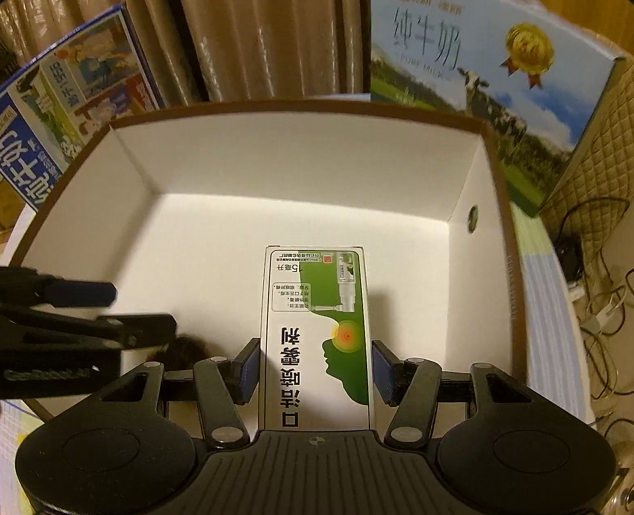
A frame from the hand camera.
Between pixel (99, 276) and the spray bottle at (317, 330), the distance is 26 centimeters.
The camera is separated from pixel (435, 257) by 26 centimeters.
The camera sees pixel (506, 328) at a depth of 12 centimeters.
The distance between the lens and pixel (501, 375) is 7 centimeters.
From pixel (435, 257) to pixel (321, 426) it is 19 centimeters.
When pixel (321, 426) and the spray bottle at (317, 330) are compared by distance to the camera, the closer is pixel (321, 426).
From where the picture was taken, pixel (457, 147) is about 20 centimeters away.
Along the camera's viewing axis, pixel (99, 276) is 26 centimeters out.
